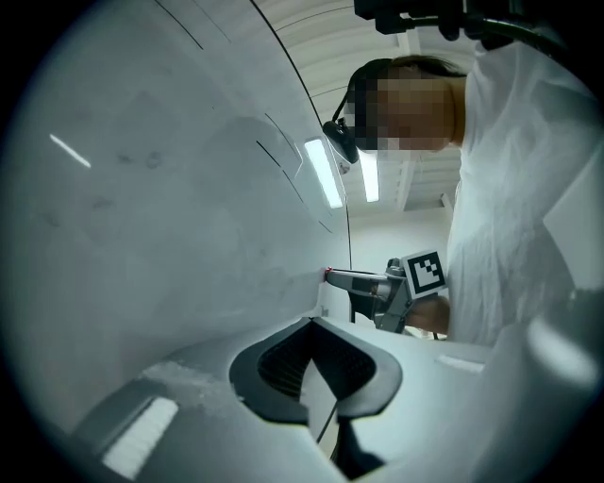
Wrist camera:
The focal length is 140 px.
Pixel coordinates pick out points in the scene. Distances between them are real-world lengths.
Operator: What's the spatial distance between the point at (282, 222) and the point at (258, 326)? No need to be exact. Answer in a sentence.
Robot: They're about 4 in apart.
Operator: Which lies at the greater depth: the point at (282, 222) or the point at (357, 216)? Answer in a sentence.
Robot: It would be the point at (357, 216).
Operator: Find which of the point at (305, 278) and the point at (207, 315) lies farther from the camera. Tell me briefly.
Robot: the point at (305, 278)
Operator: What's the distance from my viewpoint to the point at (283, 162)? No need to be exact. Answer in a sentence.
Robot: I'd estimate 7 in.
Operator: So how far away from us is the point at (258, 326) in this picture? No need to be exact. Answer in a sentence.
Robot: It's 4 in away.
